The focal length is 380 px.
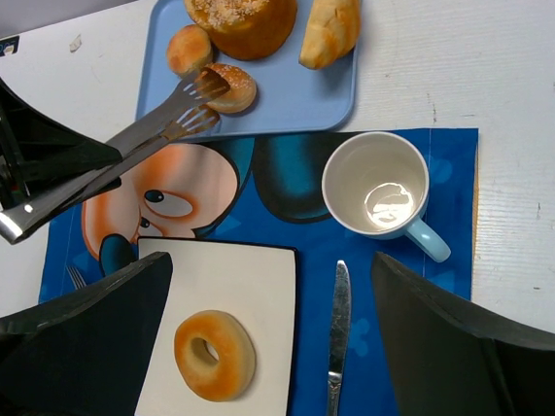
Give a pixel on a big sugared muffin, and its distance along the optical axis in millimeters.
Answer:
(242, 11), 406 millimeters

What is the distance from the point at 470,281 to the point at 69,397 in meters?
0.34

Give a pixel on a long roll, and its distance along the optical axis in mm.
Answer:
(329, 21), 369 mm

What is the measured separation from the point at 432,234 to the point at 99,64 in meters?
0.57

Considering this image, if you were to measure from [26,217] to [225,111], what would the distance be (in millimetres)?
243

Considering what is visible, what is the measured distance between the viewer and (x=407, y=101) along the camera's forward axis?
15.73 inches

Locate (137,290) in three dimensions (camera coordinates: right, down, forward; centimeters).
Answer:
(-4.4, 2.6, 11.9)

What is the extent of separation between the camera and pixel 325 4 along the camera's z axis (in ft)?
1.22

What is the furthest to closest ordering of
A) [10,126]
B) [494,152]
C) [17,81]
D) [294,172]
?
[17,81], [294,172], [494,152], [10,126]

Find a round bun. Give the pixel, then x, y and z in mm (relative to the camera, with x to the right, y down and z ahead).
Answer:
[190,50], at (-110, -199, 486)

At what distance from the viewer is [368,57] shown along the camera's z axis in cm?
42.6

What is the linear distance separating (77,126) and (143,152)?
291mm

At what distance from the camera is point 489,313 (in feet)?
0.28

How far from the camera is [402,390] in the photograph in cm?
10.9

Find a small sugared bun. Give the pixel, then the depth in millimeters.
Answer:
[232,87], 446 millimeters

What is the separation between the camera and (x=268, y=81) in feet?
1.55

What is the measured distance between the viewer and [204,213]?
47.1cm

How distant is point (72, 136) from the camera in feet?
1.12

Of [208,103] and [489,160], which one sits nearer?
[489,160]

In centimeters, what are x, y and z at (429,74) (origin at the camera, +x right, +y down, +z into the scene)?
(15.8, -13.9, 39.6)

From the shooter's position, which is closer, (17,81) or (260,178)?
(260,178)
